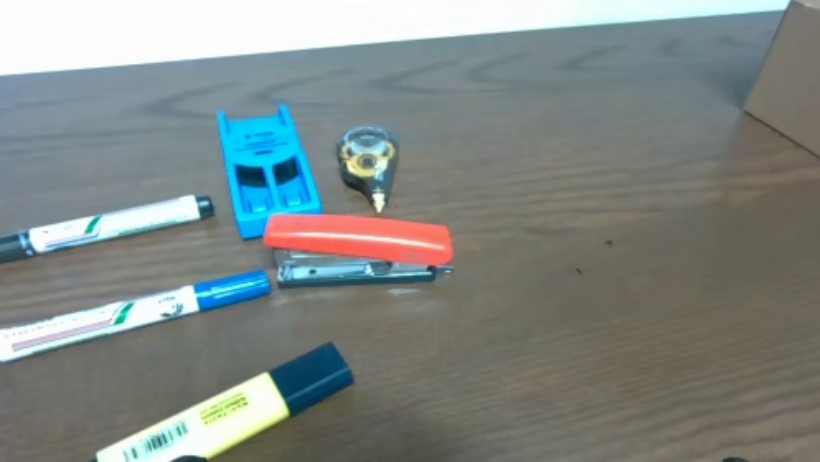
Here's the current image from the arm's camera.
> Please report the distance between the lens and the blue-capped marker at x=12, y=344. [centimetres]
26.0 cm.
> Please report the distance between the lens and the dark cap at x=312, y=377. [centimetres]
25.2 cm.
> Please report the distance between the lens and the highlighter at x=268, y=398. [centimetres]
24.2 cm.
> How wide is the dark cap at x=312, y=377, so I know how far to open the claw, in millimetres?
22 mm.
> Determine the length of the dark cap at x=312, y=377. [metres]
0.032 m.
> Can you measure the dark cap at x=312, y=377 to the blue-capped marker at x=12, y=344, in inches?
6.0 in.
